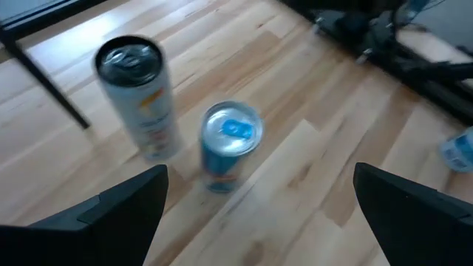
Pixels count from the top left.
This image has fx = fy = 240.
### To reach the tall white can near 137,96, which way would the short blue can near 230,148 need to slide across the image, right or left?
Left.

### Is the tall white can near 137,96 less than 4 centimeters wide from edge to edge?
No.

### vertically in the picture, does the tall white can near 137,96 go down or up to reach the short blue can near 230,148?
Down.

